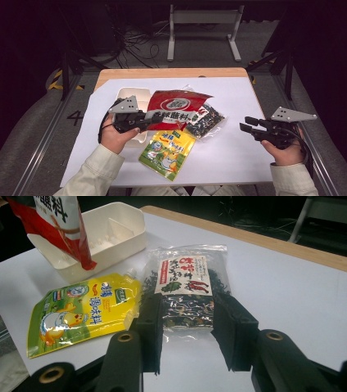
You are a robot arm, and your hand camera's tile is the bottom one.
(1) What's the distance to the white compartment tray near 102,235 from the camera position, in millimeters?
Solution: 502 mm
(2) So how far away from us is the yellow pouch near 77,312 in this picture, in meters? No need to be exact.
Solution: 0.31 m
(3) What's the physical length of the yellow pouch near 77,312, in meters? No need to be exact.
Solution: 0.19 m
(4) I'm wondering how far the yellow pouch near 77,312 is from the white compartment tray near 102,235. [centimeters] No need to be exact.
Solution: 28 cm
